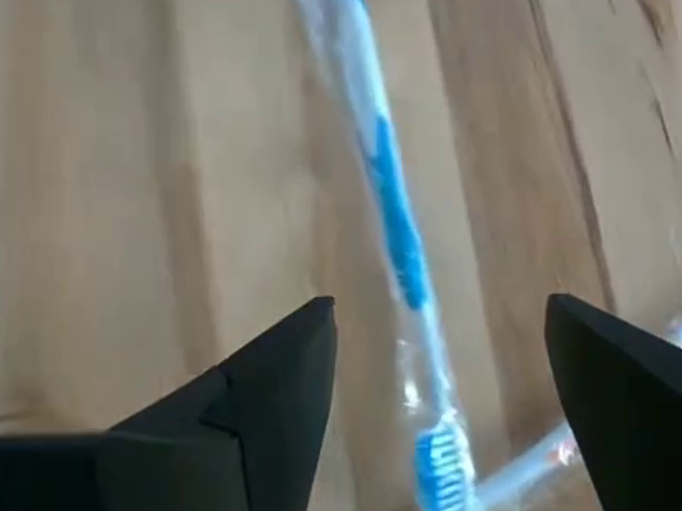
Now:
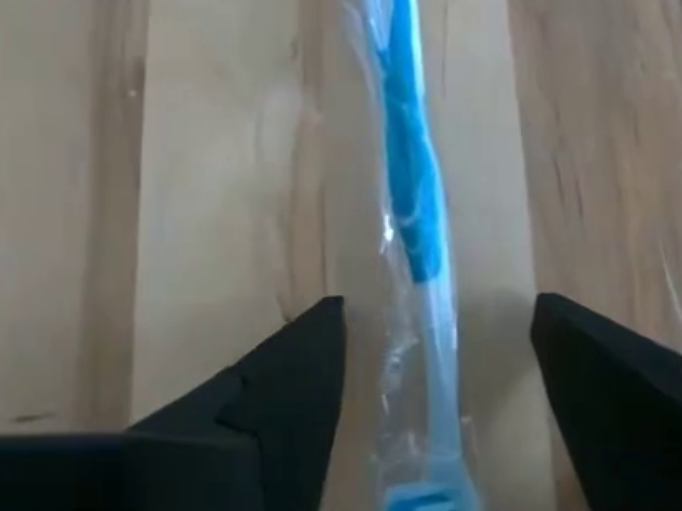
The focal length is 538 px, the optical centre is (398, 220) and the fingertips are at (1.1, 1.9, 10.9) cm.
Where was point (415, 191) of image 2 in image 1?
[406, 254]
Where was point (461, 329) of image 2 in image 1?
[444, 338]
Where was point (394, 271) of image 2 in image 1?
[397, 303]
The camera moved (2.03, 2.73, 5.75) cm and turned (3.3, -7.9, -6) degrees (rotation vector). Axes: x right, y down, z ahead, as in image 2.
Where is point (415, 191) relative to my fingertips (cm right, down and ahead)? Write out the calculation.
Same point in image 1: (406, 254)
Lens distortion: small
With the camera's turn undone = (406, 254) rotated by (-3.3, 7.9, 6) degrees = (476, 290)
Parallax in y = 290 - 191 = 99 px
Pixels from centre = 290 - 220 = 70 px
Depth = (focal length * move down - pixels from centre * move ahead) / parallax = (538 * 2.73 - 70 * 5.75) / 99 = (1468.74 - 402.5) / 99 = 1066.24 / 99 = 10.8 cm
Right of the camera = (x - centre x) * depth / focal length = (415 - 398) * 10.8 / 538 = 0.3 cm
Down from the camera = (y - centre y) * depth / focal length = (191 - 220) * 10.8 / 538 = -0.6 cm
Offset = (right, down, depth) - fingertips = (0.3, -0.6, 10.8) - (1.1, 1.9, 10.9) = (-0.8, -2.5, -0.1) cm
Between the fingers? no
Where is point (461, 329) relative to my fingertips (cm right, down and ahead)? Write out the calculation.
Same point in image 1: (444, 338)
Lens distortion: small
With the camera's turn undone = (444, 338) rotated by (-3.3, 7.9, 6) degrees = (506, 382)
Parallax in y = 382 - 329 = 53 px
Pixels from centre = 382 - 220 = 162 px
Depth = (focal length * move down - pixels from centre * move ahead) / parallax = (538 * 2.73 - 162 * 5.75) / 53 = (1468.74 - 931.5) / 53 = 537.24 / 53 = 10.1 cm
Right of the camera = (x - centre x) * depth / focal length = (461 - 398) * 10.1 / 538 = 1.2 cm
Down from the camera = (y - centre y) * depth / focal length = (329 - 220) * 10.1 / 538 = 2.0 cm
Offset = (right, down, depth) - fingertips = (1.2, 2.0, 10.1) - (1.1, 1.9, 10.9) = (0.1, 0.1, -0.8) cm
Between the fingers? yes
